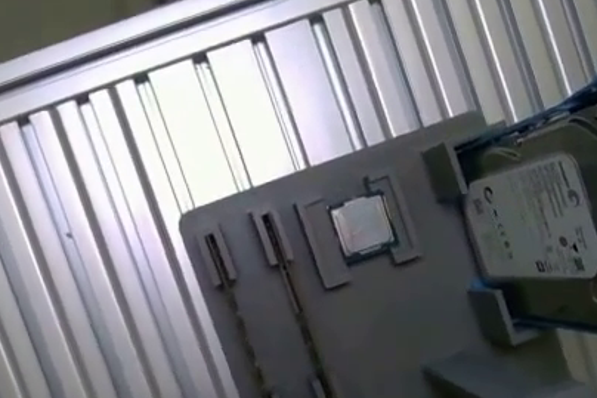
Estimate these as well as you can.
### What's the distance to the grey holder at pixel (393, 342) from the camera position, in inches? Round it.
15 in

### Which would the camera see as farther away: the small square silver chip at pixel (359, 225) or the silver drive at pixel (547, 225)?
The small square silver chip

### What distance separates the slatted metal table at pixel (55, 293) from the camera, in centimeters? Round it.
37 cm

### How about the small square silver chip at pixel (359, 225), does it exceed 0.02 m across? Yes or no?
Yes

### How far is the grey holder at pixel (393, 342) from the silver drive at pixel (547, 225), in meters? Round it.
0.12 m

